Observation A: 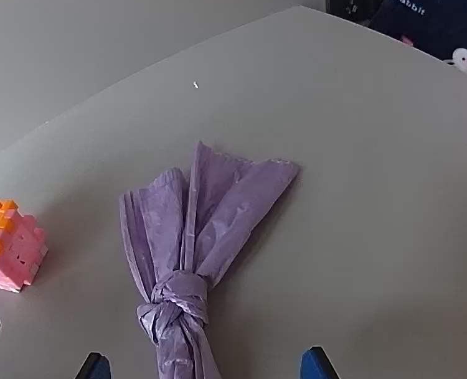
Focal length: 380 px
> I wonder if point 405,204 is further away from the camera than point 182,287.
yes
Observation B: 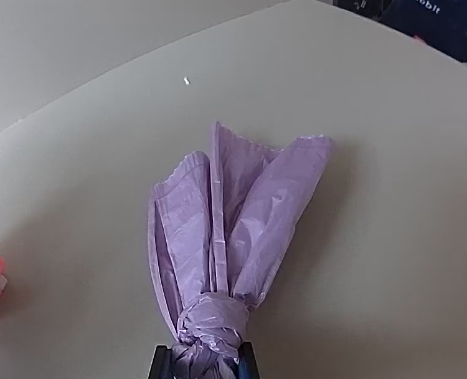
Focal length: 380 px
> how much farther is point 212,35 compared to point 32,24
about 0.085 metres
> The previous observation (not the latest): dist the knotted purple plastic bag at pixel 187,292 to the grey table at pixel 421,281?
about 0.111 metres
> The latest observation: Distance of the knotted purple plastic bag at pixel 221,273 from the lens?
about 0.125 metres
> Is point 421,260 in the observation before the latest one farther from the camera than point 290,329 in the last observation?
yes
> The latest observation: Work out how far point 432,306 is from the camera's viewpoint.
about 0.137 metres
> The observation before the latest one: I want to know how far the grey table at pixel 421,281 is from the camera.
about 0.166 metres
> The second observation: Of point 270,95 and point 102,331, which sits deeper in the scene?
point 270,95
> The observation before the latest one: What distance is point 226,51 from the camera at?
about 0.347 metres
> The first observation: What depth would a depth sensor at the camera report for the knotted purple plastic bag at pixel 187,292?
about 0.153 metres
